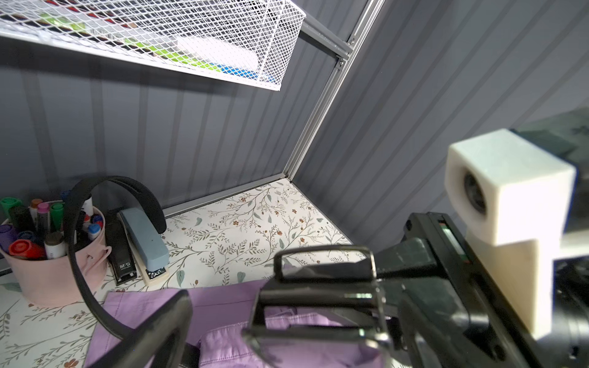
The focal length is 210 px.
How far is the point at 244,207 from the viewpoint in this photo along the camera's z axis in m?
0.606

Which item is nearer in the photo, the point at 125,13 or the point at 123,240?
the point at 125,13

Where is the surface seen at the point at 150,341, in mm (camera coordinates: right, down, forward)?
(-48, 49, 69)

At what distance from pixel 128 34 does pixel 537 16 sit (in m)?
0.735

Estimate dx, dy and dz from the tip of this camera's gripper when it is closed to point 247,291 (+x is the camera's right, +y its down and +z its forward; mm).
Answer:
(-98, 162, 339)

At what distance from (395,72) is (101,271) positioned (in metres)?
0.785

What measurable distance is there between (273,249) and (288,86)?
16.38 inches

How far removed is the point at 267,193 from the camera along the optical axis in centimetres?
70.3

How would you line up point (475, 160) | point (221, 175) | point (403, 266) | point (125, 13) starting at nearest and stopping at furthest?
point (475, 160) → point (403, 266) → point (125, 13) → point (221, 175)

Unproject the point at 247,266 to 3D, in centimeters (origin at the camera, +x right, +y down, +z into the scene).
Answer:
(-10.8, 18.0, 48.0)

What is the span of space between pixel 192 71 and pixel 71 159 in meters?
0.253

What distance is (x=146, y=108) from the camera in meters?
0.343

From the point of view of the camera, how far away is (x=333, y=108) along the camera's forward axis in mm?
730

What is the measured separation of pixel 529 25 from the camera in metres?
0.442

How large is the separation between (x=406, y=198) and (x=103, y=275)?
74.0 cm

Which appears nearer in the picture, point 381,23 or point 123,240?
point 123,240

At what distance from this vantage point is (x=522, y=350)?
9.2 cm

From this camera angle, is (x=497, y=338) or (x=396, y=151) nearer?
(x=497, y=338)

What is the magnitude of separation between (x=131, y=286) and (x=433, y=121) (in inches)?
30.37

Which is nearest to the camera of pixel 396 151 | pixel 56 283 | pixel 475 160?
pixel 475 160

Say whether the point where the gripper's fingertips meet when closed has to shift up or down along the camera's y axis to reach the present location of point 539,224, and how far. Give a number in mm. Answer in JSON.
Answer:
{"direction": "up", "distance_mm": 38}

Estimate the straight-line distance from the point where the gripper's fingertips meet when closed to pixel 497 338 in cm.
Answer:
9.7

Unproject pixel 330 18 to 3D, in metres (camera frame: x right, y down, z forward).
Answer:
(0.091, -0.388, 0.518)

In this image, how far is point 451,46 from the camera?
20.40 inches

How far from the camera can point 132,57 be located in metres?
0.182

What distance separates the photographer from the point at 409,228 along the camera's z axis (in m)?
0.159

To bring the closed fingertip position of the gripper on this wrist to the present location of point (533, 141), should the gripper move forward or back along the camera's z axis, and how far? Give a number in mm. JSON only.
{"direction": "back", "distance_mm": 22}
